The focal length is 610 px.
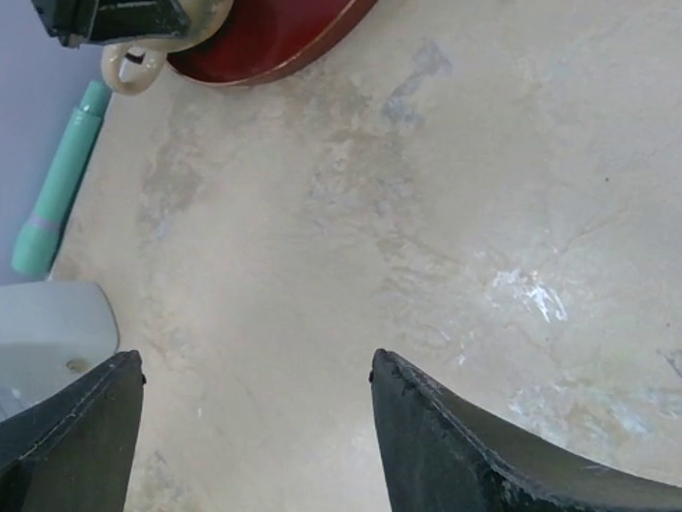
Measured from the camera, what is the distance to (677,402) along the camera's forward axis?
1.009ft

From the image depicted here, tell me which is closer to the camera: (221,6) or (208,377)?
(221,6)

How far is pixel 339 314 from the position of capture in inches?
16.64

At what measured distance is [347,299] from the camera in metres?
0.42

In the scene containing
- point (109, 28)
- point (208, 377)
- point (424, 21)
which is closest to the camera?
point (109, 28)

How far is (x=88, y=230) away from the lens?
61.7 centimetres

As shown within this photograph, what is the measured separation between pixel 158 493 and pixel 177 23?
378 millimetres

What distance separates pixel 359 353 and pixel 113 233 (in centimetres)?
31.5

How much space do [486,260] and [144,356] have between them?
325 mm

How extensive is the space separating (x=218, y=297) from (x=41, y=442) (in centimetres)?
41.8

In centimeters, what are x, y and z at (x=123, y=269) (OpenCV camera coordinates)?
(-21.4, 1.3, 57.2)

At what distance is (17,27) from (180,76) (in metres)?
0.19

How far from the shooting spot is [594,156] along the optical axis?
0.35m

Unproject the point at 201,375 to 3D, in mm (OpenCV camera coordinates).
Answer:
(-116, 100, 490)

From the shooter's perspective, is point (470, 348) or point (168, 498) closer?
point (470, 348)

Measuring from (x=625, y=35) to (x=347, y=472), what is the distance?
302 mm

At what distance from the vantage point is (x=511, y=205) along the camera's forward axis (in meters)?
0.37

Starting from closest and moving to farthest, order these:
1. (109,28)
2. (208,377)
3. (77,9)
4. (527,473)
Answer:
(527,473), (77,9), (109,28), (208,377)

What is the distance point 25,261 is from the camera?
651 millimetres

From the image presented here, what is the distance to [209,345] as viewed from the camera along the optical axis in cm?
49.1

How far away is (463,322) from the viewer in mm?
372

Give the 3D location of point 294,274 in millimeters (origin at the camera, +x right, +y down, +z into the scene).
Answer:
(-35, 14, 451)
